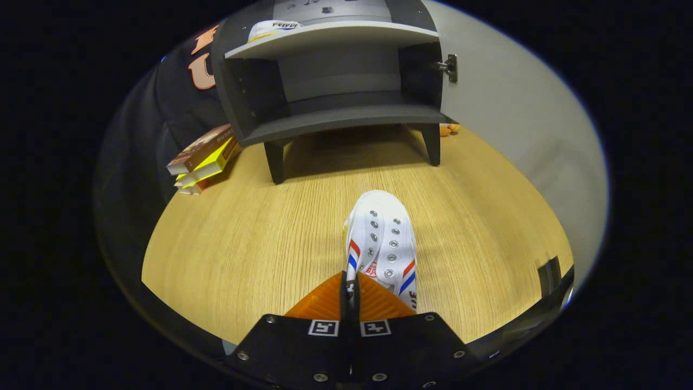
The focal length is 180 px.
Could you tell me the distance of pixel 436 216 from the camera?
0.231 metres

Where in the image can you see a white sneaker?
(383, 241)

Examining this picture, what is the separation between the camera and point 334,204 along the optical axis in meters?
0.266

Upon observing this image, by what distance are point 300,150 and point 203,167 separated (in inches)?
9.75

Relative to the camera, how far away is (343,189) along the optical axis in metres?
0.283

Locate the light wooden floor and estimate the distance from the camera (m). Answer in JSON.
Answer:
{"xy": [243, 244], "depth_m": 0.232}

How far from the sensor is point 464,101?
16.0 centimetres

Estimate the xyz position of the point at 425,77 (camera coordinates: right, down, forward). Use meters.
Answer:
(0.148, -0.286, 0.244)

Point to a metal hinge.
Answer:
(449, 67)

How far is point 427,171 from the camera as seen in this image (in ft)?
0.963

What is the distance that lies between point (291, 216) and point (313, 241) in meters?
0.063

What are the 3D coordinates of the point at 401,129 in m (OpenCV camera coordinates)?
(0.132, -0.219, 0.417)

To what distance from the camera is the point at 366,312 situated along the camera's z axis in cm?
8.5

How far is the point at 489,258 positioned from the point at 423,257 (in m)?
0.102

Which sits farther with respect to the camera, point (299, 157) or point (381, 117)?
point (299, 157)

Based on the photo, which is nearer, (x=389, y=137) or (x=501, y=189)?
(x=501, y=189)

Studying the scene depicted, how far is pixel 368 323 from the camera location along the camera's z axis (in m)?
0.067

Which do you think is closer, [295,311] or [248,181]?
[295,311]

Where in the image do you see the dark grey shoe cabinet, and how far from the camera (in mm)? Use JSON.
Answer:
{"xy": [335, 116], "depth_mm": 235}

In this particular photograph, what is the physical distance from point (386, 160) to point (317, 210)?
168mm

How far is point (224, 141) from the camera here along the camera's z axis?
1.250 ft
